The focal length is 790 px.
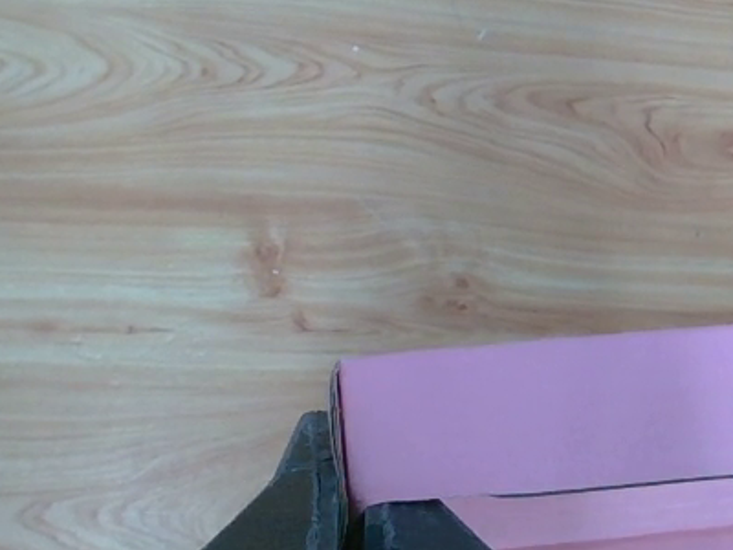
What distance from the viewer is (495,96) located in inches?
15.81

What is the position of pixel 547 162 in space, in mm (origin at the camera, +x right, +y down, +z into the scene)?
(89, -55, 396)

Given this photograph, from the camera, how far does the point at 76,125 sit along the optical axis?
0.374 meters

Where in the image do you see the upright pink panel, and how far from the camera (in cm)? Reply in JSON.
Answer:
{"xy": [706, 398], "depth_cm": 10.5}

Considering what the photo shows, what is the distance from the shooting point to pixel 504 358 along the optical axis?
0.109 meters

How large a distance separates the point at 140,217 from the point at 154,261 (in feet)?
0.072

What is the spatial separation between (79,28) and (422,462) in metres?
0.348

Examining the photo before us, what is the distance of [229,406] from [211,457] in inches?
0.94

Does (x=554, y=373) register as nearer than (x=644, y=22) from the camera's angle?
Yes

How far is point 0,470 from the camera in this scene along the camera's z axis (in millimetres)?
333

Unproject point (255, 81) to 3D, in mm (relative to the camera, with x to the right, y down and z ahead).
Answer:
(-53, -92, 389)

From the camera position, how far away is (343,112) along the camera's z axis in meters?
0.390

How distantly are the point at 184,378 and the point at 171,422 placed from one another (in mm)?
20

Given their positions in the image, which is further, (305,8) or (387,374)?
(305,8)

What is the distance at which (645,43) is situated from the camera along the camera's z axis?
41.9 centimetres

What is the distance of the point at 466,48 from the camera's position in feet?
1.333

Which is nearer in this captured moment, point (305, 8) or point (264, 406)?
point (264, 406)

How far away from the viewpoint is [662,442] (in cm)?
10.2
